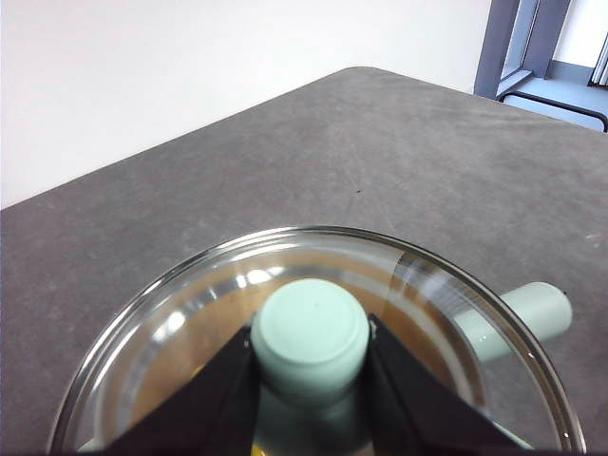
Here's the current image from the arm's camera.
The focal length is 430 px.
does the spot at pixel x=79, y=326 sit further than 20 centimetres away from the lens yes
Can you measure the spot at pixel x=330, y=41 to the spot at pixel x=412, y=220 in cm? Number only. 47.1
Can you tell me which is farther away, the spot at pixel x=87, y=29 or the spot at pixel x=470, y=36? spot at pixel x=470, y=36
which one closer to camera, the spot at pixel x=330, y=41 or the spot at pixel x=565, y=284? spot at pixel x=565, y=284
Camera distance of the spot at pixel x=301, y=169 in cm? Number only. 57.5
Please tell me the depth of the spot at pixel x=412, y=220 as seen from the camera. Measure in cm. Number only. 49.0
